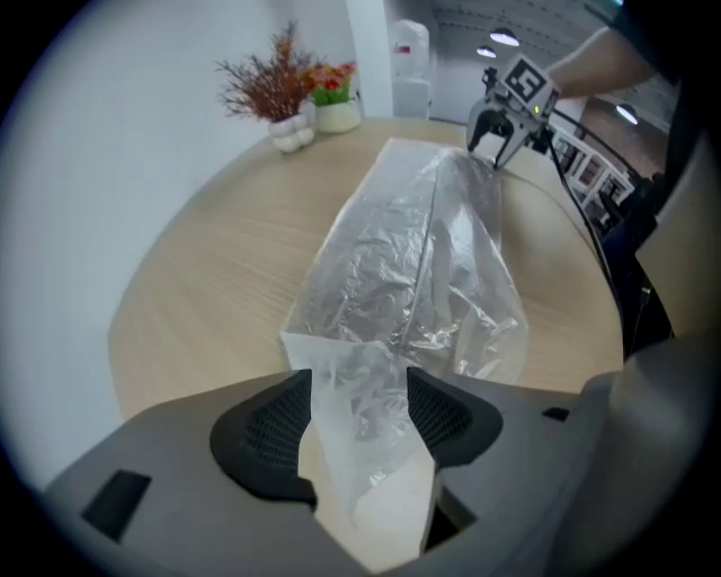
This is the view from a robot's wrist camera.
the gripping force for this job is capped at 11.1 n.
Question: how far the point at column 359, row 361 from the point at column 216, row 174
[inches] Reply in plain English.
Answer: roughly 26.0 inches

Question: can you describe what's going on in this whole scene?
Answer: a clear plastic bag or sheet is stretched out on a light wooden table, with a gripper at the near end and another gripper at the far end. there are a couple of potted plants or flower arrangements at the back of the table by a pale wall. someone's arm is visible on the right, near the far gripper.

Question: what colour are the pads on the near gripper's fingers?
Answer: they're black.

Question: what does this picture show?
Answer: it's a gripper's-eye view of a see-through plastic bag or sheet laid across a wooden table, with a second gripper at the other end.

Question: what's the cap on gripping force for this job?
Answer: it's capped at 11.1 n.

